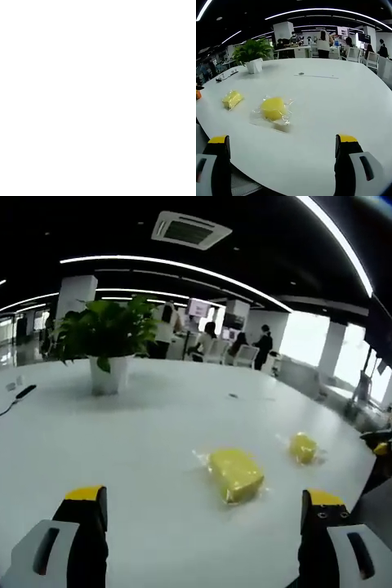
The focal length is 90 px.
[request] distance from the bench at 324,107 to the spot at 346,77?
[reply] 34.3 centimeters
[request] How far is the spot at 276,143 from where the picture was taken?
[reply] 21.3 centimeters
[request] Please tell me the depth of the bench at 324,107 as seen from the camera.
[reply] 30.9 centimeters
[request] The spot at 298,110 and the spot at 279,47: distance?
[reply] 455.5 centimeters
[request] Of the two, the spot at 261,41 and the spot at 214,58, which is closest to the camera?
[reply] the spot at 261,41
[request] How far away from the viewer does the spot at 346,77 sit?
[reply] 49.9 centimeters
